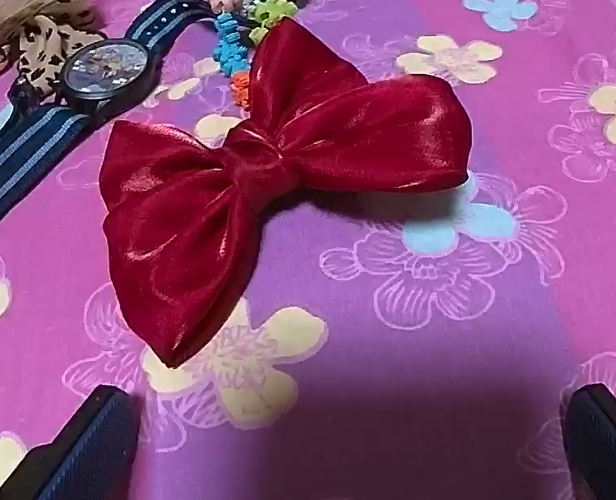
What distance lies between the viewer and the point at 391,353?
120mm

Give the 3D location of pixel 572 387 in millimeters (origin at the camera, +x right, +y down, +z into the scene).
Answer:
(65, 34, 109)

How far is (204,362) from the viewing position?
12.2 cm

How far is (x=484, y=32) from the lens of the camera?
200 mm

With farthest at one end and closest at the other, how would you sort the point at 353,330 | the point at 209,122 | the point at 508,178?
the point at 209,122 → the point at 508,178 → the point at 353,330

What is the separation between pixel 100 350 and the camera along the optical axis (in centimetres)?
12.6

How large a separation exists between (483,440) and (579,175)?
9.5 cm

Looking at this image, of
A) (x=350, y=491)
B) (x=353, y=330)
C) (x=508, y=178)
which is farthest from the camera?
(x=508, y=178)

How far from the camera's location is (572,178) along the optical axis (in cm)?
14.8

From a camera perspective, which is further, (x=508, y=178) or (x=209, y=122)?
(x=209, y=122)

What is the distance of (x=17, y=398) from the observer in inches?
4.65

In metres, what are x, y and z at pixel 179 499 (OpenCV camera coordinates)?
(-0.030, 0.056, 0.103)

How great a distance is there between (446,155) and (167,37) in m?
0.15

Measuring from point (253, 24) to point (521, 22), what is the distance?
125 mm

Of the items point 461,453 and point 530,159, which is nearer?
point 461,453

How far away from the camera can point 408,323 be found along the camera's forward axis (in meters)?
0.12

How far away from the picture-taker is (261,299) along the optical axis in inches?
5.17

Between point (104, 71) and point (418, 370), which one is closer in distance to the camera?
point (418, 370)

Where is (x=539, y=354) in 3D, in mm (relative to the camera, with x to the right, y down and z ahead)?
(57, 26, 116)

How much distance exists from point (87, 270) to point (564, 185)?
150mm

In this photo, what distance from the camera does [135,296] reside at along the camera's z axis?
0.414ft

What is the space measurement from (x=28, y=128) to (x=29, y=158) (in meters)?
0.01

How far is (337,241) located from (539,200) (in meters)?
0.06
